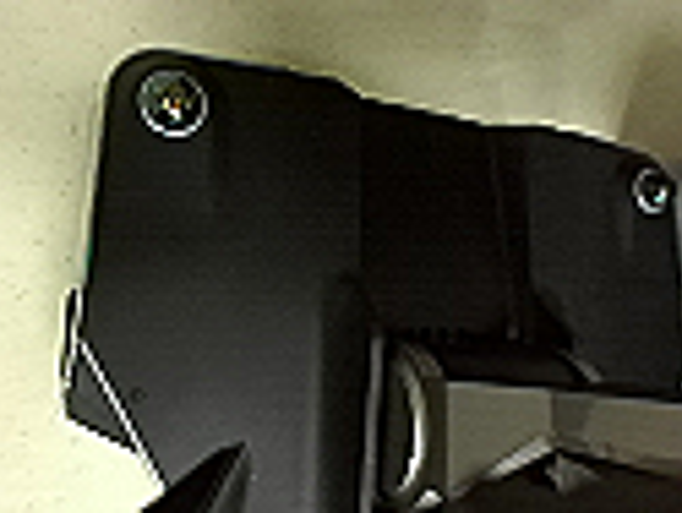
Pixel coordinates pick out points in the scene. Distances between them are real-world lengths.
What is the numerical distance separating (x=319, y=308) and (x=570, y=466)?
0.224 metres

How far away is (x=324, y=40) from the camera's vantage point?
2.607 ft

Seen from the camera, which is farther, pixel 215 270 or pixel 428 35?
pixel 428 35

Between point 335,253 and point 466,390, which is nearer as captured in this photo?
point 466,390

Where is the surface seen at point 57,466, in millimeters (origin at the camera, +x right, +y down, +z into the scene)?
(-373, 277, 636)

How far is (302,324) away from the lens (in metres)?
0.423

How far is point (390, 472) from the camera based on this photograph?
37.3cm

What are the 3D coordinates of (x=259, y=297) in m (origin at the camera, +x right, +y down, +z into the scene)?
(-0.070, 0.035, 0.418)

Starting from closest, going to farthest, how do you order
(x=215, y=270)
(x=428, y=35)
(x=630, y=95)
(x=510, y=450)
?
(x=510, y=450) → (x=215, y=270) → (x=428, y=35) → (x=630, y=95)

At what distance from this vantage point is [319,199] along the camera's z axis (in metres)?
0.450

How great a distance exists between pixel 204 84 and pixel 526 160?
34.9 cm

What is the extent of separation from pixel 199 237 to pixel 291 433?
0.588 feet

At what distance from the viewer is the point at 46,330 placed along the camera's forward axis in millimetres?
641

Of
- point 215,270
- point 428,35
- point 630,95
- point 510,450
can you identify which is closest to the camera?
point 510,450

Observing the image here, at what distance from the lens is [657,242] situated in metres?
0.602

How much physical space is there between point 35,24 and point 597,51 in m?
0.978

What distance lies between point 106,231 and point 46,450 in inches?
16.44

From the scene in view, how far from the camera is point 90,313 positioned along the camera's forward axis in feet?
1.227

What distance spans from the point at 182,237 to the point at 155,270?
0.114 feet

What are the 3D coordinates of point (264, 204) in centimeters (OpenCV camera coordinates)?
(-6.8, -4.6, 43.5)

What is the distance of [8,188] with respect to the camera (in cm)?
63.7

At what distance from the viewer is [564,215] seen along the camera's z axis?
559mm
